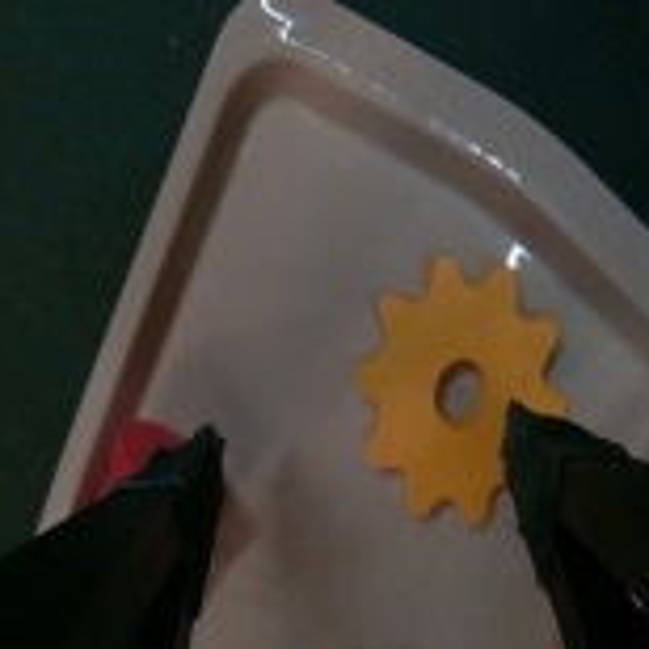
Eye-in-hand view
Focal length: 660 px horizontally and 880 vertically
[request] Do you have the yellow plastic gear in sight? Yes or no?
[reply] yes
